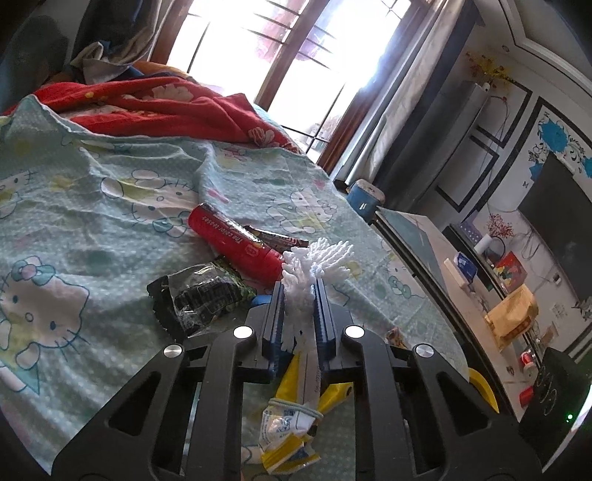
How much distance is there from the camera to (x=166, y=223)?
7.50 inches

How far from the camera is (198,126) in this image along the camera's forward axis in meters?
0.333

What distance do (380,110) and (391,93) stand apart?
189 millimetres

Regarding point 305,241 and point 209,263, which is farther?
point 305,241

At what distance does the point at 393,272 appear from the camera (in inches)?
12.61

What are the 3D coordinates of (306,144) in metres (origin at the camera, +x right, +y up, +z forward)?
(0.093, 0.814, 1.916)

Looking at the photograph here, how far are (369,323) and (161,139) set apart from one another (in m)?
0.367

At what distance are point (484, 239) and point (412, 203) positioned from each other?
33.72 inches

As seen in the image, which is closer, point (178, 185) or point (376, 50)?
point (178, 185)

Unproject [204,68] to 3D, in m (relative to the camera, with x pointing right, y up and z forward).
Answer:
(-0.595, 1.083, 1.091)

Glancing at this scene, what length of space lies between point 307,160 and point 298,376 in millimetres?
412

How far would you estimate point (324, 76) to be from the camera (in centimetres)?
147.5

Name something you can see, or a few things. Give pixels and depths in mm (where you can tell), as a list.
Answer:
- red blanket (167,107): 307 mm
- brown bar wrapper (281,239): 236 mm
- dark wrapper (200,296): 141 mm
- blue pot (365,198): 1786 mm
- red tube (233,241): 184 mm
- glass-topped table (418,237)

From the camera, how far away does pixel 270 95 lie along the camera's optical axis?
54.57 inches

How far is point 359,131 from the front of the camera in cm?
182.6

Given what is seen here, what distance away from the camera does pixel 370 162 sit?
1.864 m

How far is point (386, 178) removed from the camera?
6.923 feet

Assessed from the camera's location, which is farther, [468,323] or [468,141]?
[468,141]
